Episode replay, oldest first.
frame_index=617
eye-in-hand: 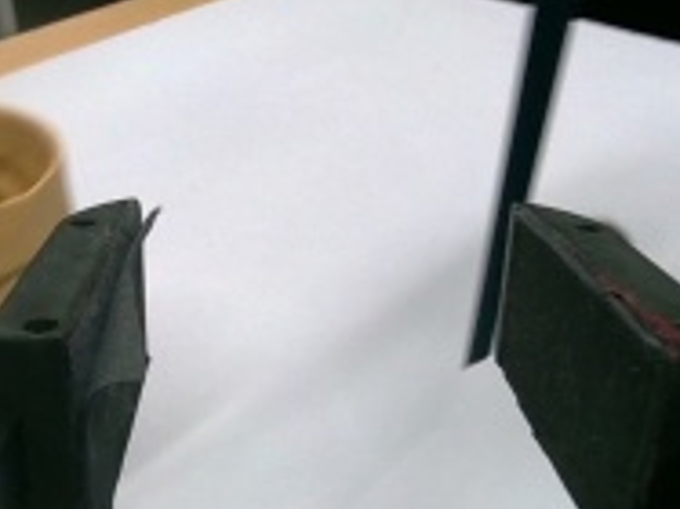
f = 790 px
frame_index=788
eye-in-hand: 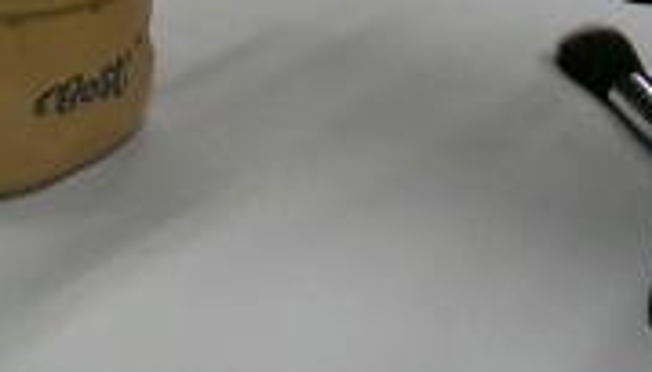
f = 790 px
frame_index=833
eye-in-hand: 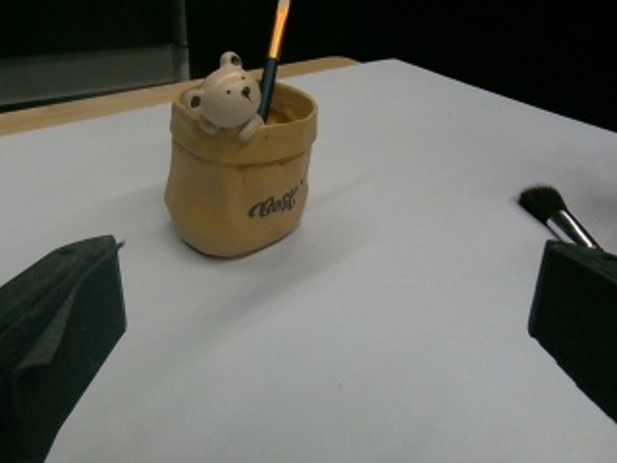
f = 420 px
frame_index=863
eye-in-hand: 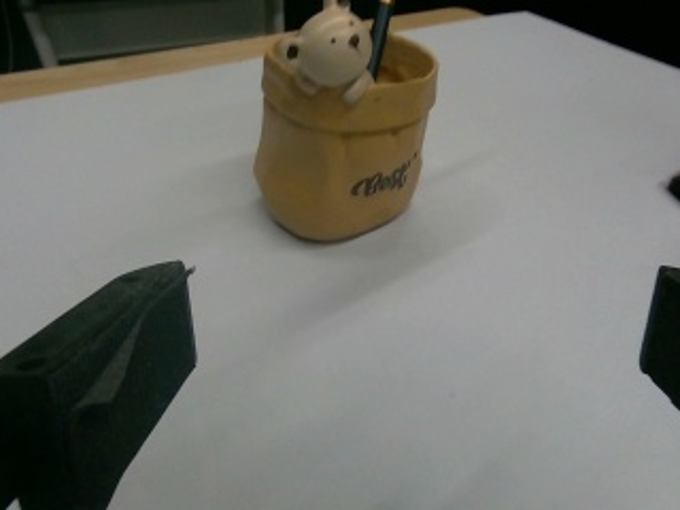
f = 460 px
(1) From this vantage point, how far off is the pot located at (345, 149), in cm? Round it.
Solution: It's 19 centimetres away.
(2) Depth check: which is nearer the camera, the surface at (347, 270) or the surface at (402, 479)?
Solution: The surface at (402, 479) is the nearer one.
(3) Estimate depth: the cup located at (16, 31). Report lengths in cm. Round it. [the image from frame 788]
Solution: Looks like 18 centimetres.
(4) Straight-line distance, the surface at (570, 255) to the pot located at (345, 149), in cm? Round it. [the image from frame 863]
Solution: My estimate is 13 centimetres.
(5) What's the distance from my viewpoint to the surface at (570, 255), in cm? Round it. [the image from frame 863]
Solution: 23 centimetres.
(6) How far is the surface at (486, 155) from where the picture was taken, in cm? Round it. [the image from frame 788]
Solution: Looks like 28 centimetres.
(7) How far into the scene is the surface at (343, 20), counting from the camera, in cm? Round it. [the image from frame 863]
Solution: The camera is 16 centimetres from the surface at (343, 20).
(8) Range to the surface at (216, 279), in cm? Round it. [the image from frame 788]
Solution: Estimated at 21 centimetres.
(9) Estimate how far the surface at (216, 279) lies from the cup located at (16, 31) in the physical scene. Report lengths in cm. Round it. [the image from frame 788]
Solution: My estimate is 8 centimetres.
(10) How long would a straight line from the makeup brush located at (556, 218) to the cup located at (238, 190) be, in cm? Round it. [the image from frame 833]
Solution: roughly 22 centimetres
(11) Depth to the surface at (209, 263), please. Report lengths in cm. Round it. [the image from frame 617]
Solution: It's about 29 centimetres away.
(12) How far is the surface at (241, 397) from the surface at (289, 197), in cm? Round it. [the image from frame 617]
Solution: Around 11 centimetres.
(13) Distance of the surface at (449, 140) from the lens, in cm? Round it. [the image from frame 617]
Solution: Looks like 38 centimetres.
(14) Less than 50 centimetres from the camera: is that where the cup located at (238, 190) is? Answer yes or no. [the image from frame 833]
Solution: yes
